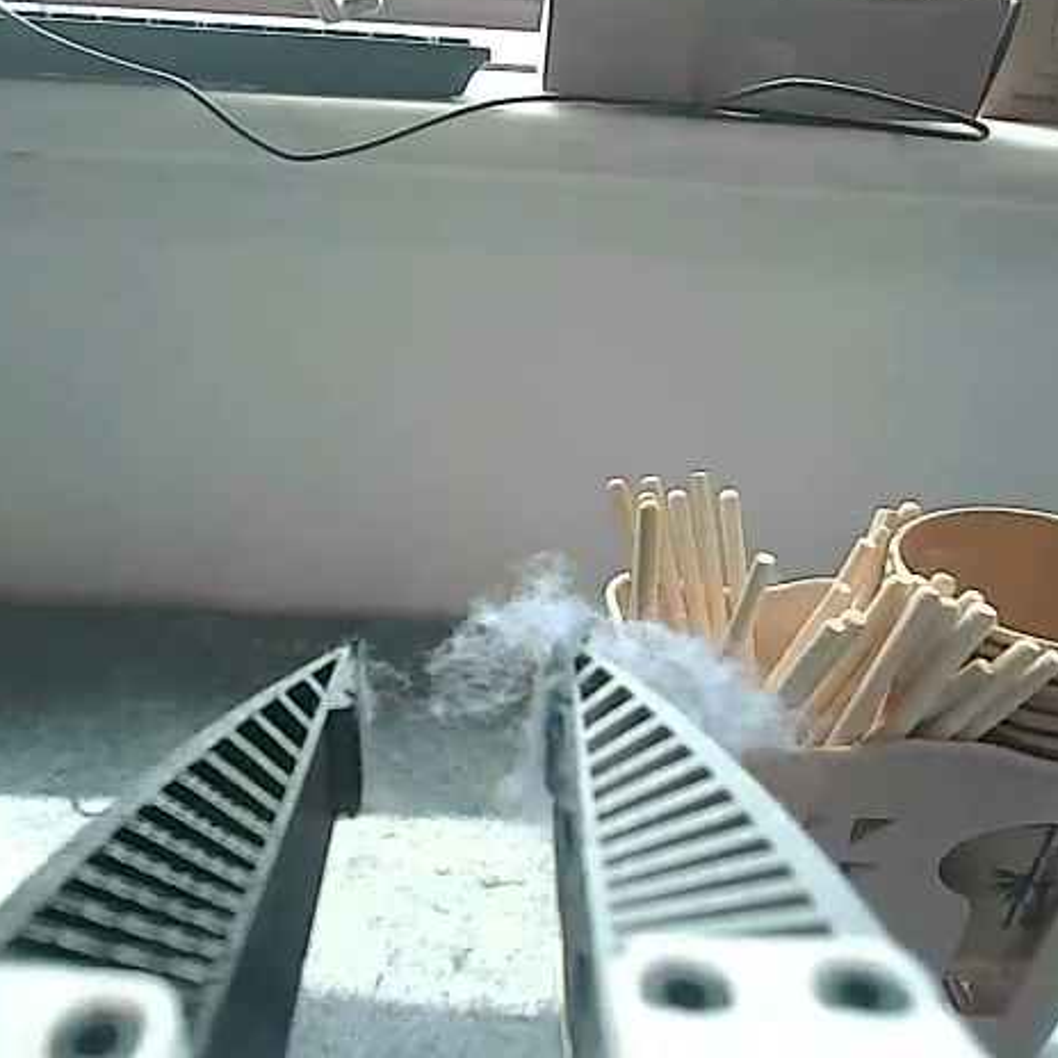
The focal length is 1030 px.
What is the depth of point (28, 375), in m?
0.515
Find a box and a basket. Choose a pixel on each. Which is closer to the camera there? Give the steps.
Box: pixel (780, 33), depth ≈ 41.4 cm
Basket: pixel (961, 874), depth ≈ 26.4 cm
Depths: 26.4 < 41.4
Answer: basket
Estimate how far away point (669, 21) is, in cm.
41.3
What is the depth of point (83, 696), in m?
0.496
